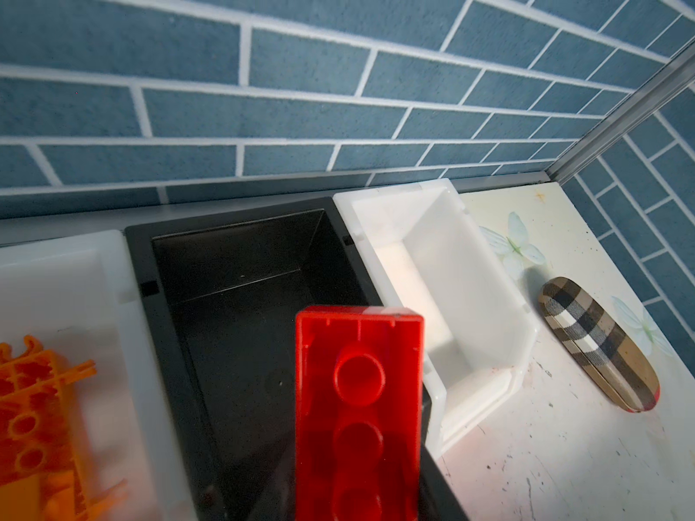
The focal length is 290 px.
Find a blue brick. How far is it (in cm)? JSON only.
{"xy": [293, 64], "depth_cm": 19.8}
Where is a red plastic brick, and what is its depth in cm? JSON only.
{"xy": [334, 427], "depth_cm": 7.3}
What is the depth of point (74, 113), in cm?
17.4
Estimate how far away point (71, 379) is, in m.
0.158
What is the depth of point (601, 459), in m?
0.296
